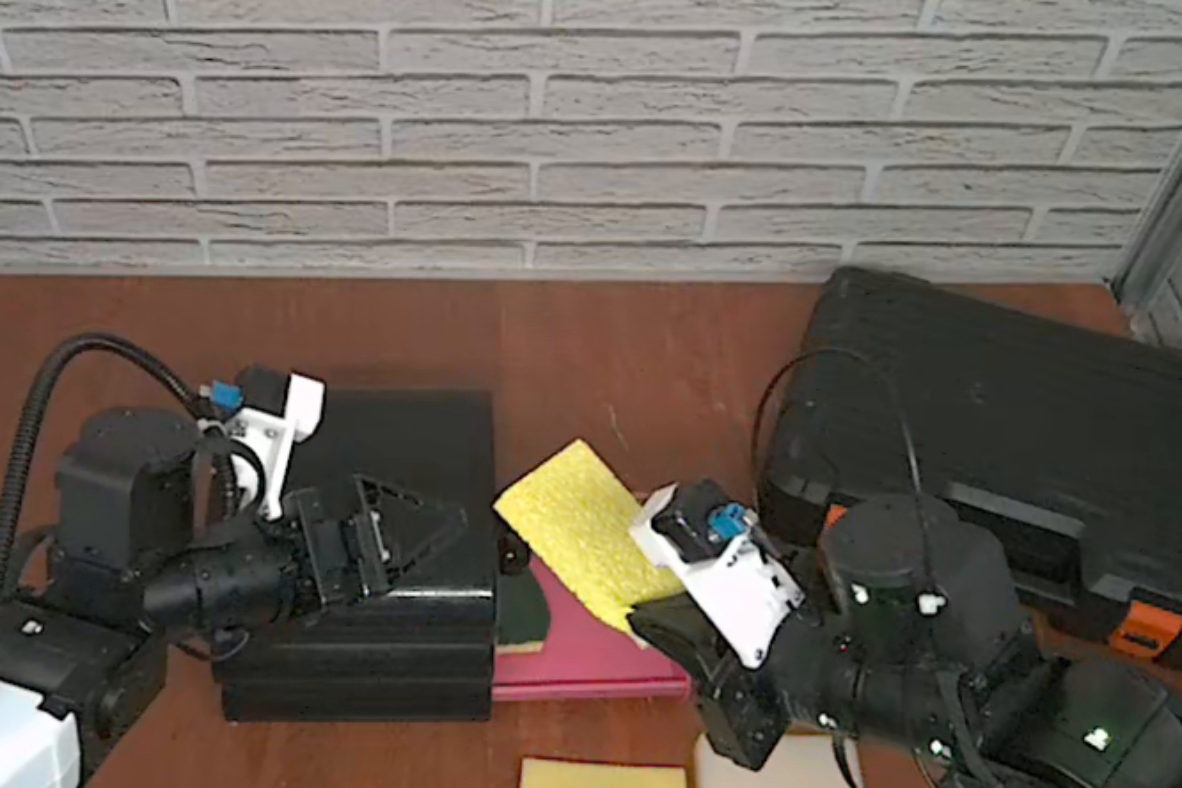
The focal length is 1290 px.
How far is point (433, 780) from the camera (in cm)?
92.6
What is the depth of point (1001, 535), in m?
0.99
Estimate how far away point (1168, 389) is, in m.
1.06
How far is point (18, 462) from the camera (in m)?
0.59
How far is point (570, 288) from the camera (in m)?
1.24
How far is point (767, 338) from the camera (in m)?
1.18
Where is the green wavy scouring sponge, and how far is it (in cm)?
(520, 627), 96.1 cm
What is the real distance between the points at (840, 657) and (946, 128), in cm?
67.9
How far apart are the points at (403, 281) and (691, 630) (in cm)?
65.9
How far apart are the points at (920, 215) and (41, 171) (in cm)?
82.8
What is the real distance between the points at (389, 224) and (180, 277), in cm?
21.0
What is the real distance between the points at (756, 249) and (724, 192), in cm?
8.3
